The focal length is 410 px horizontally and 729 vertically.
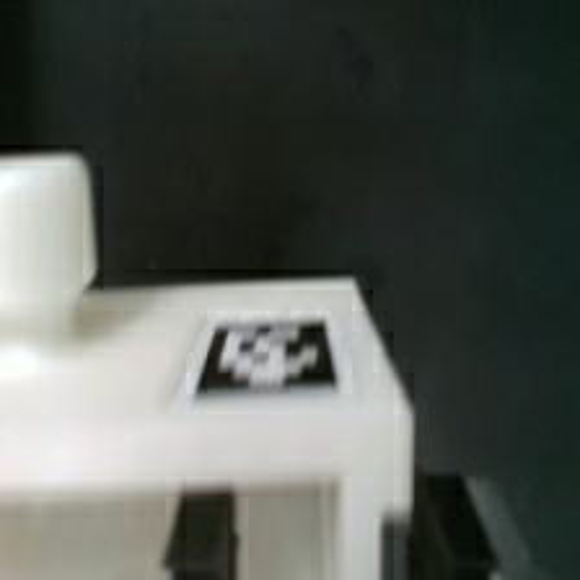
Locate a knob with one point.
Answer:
(40, 239)

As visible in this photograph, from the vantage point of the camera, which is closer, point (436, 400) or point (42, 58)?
point (42, 58)

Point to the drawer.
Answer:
(182, 389)

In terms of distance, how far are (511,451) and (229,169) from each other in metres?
0.11

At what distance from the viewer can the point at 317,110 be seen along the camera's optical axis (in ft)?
0.42

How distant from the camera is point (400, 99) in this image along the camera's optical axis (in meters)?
0.13

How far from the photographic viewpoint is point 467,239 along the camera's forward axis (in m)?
0.14

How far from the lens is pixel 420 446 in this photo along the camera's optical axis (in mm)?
147

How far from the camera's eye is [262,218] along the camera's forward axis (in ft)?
0.44

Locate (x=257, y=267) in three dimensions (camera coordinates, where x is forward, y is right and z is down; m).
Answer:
(0.135, -0.012, -0.003)

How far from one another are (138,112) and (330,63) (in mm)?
60

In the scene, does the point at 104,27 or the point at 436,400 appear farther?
the point at 436,400

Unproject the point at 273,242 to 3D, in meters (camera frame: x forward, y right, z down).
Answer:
(0.134, -0.007, -0.008)

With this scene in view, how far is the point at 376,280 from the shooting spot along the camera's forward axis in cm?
13.7

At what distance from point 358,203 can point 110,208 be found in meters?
0.08

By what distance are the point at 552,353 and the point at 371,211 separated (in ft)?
0.23

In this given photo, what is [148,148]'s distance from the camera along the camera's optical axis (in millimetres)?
129

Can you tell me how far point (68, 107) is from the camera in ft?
0.41
